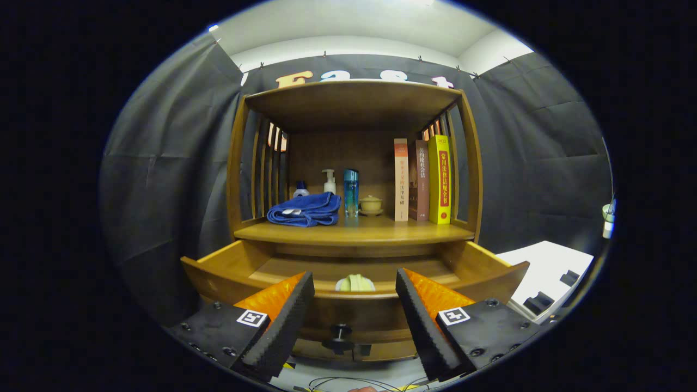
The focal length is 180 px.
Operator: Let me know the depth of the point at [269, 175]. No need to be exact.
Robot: 53 centimeters
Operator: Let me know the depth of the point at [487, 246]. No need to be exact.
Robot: 97 centimeters
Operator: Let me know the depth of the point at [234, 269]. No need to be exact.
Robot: 30 centimeters
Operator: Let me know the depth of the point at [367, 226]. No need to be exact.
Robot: 45 centimeters
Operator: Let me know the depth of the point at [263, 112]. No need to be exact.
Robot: 43 centimeters
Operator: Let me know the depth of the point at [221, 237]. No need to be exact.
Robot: 84 centimeters
